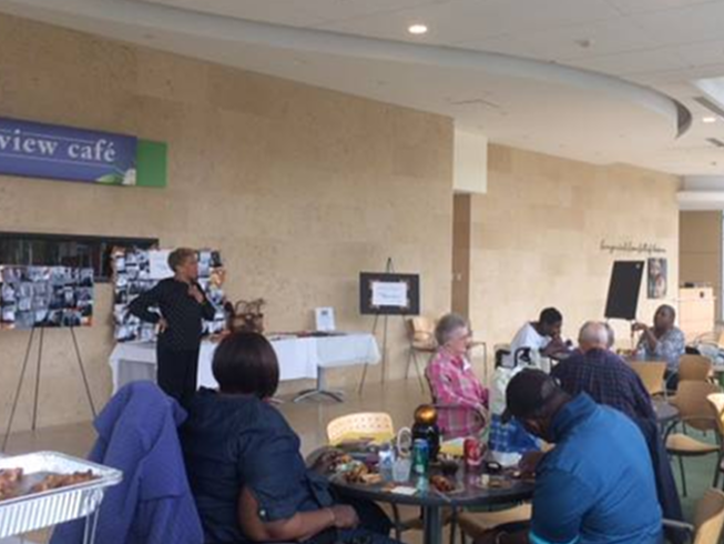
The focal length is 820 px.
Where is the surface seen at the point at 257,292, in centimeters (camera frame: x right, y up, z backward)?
(-117, -23, -931)

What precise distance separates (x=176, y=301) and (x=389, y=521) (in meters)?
3.89

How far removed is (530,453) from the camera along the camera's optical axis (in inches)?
122

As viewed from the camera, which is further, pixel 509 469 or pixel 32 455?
pixel 509 469

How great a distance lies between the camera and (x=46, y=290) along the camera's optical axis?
728 centimetres

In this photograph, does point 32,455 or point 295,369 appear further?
point 295,369

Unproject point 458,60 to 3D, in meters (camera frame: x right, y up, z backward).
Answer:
(1.01, 2.21, -8.58)

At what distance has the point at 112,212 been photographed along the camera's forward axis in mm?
8029

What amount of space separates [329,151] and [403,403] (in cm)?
317

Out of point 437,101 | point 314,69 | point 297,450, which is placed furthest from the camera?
point 437,101

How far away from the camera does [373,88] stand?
9.79 meters

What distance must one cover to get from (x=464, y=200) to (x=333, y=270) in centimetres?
437

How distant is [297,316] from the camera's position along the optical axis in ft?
31.9

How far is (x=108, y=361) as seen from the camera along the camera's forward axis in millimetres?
7975

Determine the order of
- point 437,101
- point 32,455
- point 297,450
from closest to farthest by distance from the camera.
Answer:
point 32,455
point 297,450
point 437,101

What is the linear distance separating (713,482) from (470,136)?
8500 mm

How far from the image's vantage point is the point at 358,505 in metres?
3.19

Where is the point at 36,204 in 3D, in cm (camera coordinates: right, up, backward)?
(-292, 60, -748)

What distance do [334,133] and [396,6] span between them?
3.28 meters

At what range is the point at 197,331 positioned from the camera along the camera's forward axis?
274 inches

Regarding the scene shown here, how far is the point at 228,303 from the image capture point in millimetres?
8751

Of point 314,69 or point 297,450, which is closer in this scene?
point 297,450

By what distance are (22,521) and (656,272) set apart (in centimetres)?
1852
